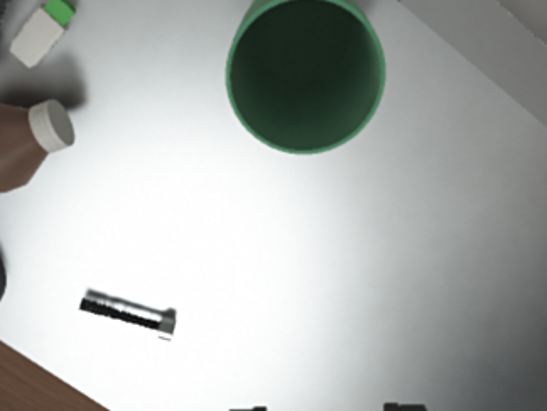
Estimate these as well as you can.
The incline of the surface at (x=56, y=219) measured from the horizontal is 0 degrees.
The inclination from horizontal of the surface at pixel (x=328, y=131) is 89 degrees.
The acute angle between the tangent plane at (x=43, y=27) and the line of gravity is 90 degrees.
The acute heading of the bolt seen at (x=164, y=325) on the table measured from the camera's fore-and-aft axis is 74 degrees.
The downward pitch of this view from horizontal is 65 degrees.
